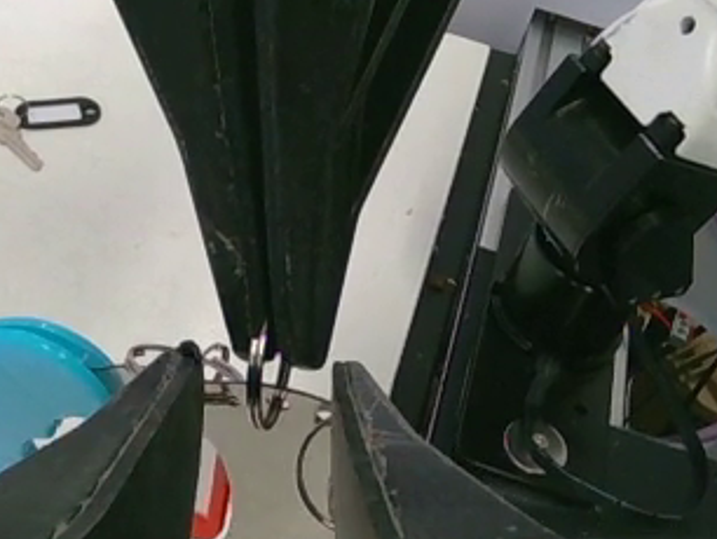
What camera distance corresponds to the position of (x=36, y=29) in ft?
1.87

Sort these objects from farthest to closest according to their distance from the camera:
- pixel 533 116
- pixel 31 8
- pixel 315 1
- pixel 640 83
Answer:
pixel 31 8
pixel 533 116
pixel 640 83
pixel 315 1

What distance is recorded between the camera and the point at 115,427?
10.6 centimetres

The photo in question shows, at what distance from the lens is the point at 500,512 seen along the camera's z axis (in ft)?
0.29

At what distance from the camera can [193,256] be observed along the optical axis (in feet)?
1.55

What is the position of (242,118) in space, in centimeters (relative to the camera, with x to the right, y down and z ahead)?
(-1.6, -2.1, 12.9)

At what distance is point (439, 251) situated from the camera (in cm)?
51.4

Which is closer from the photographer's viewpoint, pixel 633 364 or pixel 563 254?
pixel 563 254

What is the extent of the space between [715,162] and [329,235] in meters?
0.27

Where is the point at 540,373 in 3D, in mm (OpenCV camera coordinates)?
(87, 50, 453)

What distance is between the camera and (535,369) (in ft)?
1.50

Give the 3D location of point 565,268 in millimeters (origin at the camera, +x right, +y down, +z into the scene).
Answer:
(93, 0, 424)

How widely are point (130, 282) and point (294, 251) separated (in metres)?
0.33

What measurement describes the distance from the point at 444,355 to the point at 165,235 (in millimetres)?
156

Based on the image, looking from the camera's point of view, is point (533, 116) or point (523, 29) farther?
point (523, 29)

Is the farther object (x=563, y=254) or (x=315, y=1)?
(x=563, y=254)

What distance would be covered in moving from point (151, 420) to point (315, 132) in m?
0.04

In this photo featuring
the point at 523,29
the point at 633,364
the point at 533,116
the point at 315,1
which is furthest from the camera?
the point at 523,29

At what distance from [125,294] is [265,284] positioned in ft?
1.05

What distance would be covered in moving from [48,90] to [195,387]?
0.45 meters

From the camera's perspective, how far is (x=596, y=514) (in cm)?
41.6

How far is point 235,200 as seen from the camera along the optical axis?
132 mm

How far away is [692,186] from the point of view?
1.208 ft
